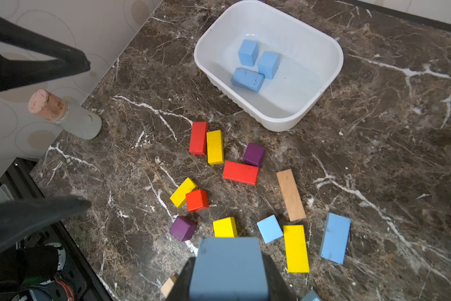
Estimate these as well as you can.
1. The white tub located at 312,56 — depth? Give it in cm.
33 cm
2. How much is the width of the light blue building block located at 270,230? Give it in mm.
29 mm
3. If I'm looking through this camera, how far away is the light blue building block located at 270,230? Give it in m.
0.27 m
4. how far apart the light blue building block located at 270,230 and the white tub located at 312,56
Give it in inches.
12 in
